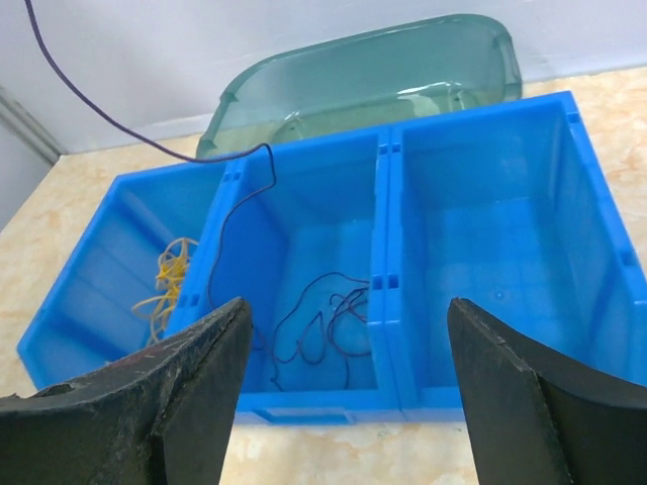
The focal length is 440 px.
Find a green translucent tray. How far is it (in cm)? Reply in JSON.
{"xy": [427, 68], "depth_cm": 58.5}
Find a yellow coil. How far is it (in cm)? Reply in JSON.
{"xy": [174, 260], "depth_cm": 44.0}
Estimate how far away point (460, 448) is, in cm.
32.0
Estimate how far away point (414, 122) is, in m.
0.387
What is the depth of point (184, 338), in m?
0.102
